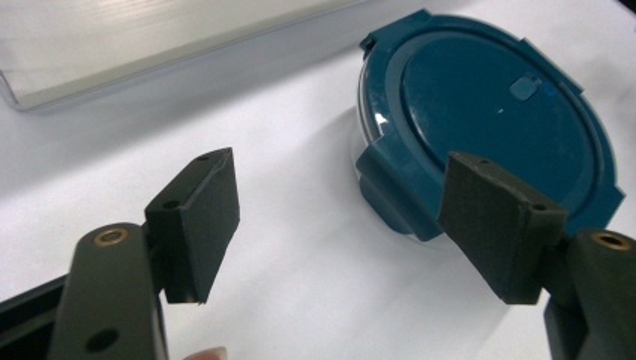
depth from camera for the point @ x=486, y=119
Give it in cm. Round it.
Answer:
17 cm
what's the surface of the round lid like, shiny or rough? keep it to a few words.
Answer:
smooth and slightly shiny
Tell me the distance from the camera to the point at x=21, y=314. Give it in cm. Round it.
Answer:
6 cm
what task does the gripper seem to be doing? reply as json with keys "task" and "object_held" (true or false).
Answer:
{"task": "possibly reaching for the lidded container", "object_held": false}
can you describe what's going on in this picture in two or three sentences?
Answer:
two black gripper fingers reach in over a plain white surface. on the right is a round clear container with a dark teal lid that has clips around the edge, partly behind one finger. a clear, flat-sided plastic object sits at the top left.
